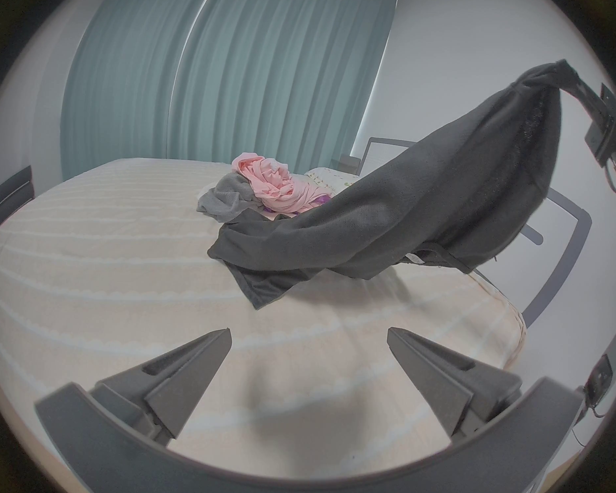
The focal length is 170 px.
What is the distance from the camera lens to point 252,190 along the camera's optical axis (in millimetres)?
422

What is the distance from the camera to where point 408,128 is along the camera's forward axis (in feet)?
2.881

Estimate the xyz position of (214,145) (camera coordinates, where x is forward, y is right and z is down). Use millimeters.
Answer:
(1228, -804, -865)

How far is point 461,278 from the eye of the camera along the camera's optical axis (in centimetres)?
46.5

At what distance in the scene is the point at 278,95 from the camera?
44.30 inches

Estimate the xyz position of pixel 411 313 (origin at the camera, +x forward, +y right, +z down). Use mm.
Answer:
(278, 195, 125)

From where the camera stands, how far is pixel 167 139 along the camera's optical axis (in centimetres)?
105.8

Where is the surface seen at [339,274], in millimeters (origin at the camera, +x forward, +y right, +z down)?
(327, 61, 55)

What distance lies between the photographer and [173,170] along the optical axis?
0.698 meters

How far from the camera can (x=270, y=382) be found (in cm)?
14.4

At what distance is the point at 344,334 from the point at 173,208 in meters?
0.488

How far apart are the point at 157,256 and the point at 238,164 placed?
0.311 metres

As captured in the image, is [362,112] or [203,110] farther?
[362,112]

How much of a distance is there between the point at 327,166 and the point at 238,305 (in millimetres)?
1733

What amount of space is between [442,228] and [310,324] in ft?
0.645

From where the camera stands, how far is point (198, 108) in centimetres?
101.3

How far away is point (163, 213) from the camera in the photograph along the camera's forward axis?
344 mm

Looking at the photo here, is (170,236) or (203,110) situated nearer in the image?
(170,236)

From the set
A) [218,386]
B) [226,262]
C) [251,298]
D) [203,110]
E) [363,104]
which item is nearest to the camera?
[218,386]

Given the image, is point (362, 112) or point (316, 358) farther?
point (362, 112)

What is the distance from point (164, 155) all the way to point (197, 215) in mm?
1441

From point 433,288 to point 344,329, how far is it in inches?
11.97

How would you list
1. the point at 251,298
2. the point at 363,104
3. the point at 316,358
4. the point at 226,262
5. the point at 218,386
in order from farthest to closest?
the point at 363,104, the point at 226,262, the point at 251,298, the point at 316,358, the point at 218,386
